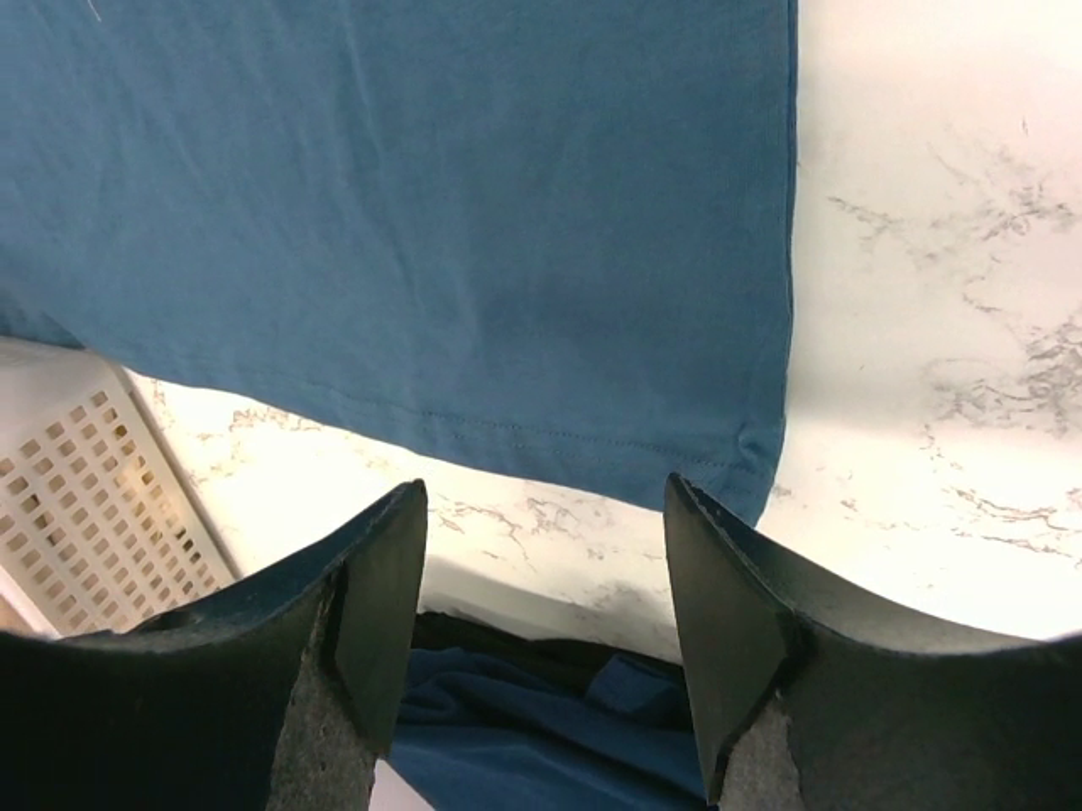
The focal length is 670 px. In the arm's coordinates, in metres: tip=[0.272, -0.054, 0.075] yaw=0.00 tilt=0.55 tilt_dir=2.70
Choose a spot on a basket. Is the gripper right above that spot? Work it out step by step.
Basket: at (107, 548)
Going straight down, the gripper lands at: (648, 358)
Gap right in the image ≈ -0.260 m
Gap up in the image ≈ -0.158 m
Image right, in the arm's axes = (cos(yaw), sin(yaw)) = (cos(0.00), sin(0.00)) = (1.000, 0.000)
Image up, in the arm's axes = (-sin(yaw), cos(yaw)) = (0.000, 1.000)
Move = gap right × image right + gap up × image up = -0.260 × (1.000, 0.000) + (-0.158) × (0.000, 1.000) = (-0.260, -0.158) m
Target = tip + move = (0.272, -0.054) + (-0.260, -0.158) = (0.012, -0.212) m
Distance to move = √((-0.260)² + (-0.158)²) = 0.304 m
Lined up (within 0.02 m)? 0.304 ≥ 0.02, so no
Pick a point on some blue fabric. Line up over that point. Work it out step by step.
Blue fabric: at (470, 232)
Going straight down, the gripper lands at: (648, 358)
Gap right in the image ≈ -0.059 m
Gap up in the image ≈ 0.027 m
Image right, in the arm's axes = (cos(yaw), sin(yaw)) = (cos(0.00), sin(0.00)) = (1.000, 0.000)
Image up, in the arm's axes = (-sin(yaw), cos(yaw)) = (0.000, 1.000)
Move = gap right × image right + gap up × image up = -0.059 × (1.000, 0.000) + 0.027 × (0.000, 1.000) = (-0.059, 0.027) m
Target = tip + move = (0.272, -0.054) + (-0.059, 0.027) = (0.213, -0.027) m
Distance to move = √((-0.059)² + 0.027²) = 0.065 m
Lined up to begin with (within 0.02 m)? 0.065 ≥ 0.02, so no
